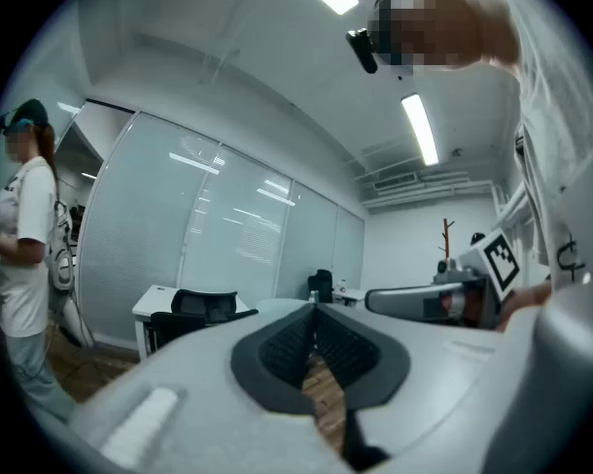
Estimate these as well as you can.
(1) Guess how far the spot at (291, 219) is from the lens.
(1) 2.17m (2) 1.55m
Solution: (1)
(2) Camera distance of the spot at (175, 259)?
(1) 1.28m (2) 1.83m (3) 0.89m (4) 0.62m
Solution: (1)
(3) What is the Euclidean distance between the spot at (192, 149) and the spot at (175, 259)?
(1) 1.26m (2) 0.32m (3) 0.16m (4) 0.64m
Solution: (1)
